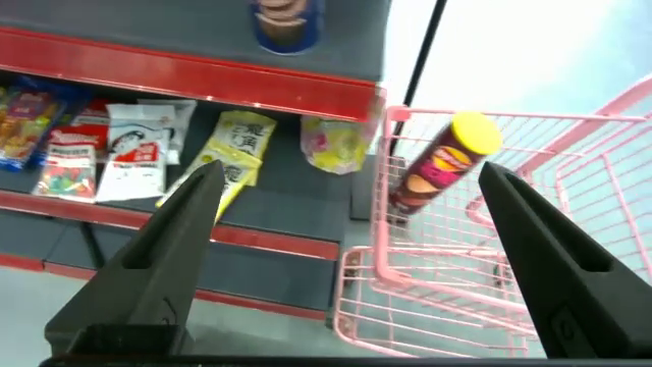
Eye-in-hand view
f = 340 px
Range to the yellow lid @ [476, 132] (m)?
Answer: Estimated at 0.435 metres.
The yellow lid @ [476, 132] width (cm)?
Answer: 7.1 centimetres, roughly.
